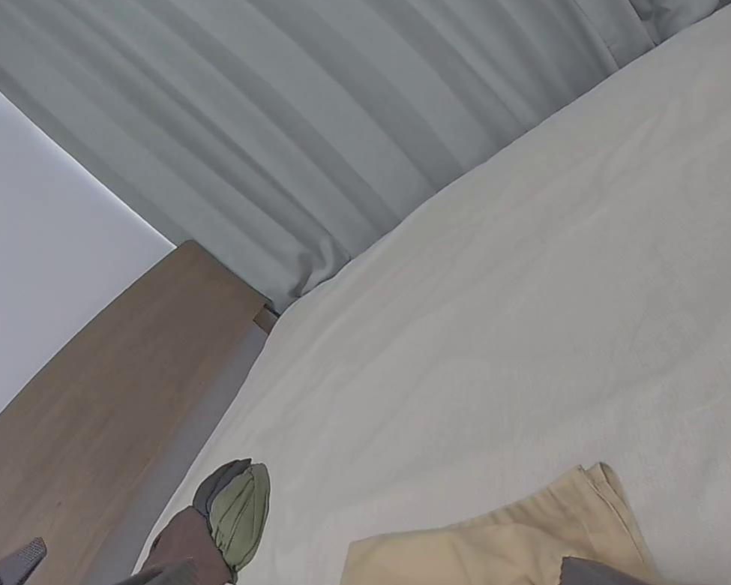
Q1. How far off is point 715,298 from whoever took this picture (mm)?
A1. Roughly 217 millimetres.

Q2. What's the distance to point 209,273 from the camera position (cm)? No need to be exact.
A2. Point 209,273 sits about 140 centimetres away.

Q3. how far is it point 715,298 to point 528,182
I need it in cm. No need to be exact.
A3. Somewhere around 50 centimetres.

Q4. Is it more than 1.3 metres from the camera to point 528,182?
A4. no

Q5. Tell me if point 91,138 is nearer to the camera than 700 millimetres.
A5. no

